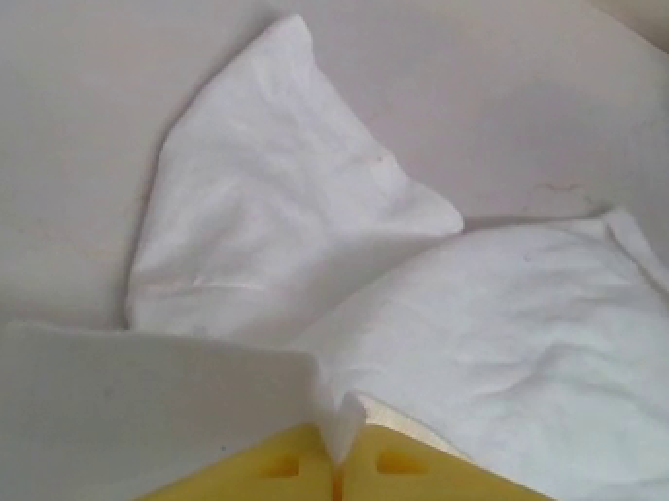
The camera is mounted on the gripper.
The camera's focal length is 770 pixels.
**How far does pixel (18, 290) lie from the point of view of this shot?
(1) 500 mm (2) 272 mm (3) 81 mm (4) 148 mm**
2

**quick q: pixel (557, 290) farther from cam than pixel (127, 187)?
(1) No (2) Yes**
2

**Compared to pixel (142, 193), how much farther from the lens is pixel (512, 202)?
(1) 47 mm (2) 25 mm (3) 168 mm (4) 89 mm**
3

